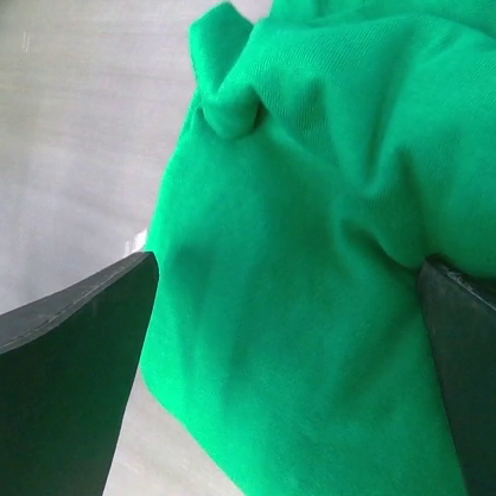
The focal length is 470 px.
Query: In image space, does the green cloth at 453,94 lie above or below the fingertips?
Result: Above.
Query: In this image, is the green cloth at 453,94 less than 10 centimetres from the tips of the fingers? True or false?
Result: True.
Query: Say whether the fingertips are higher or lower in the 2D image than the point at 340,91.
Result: Lower.
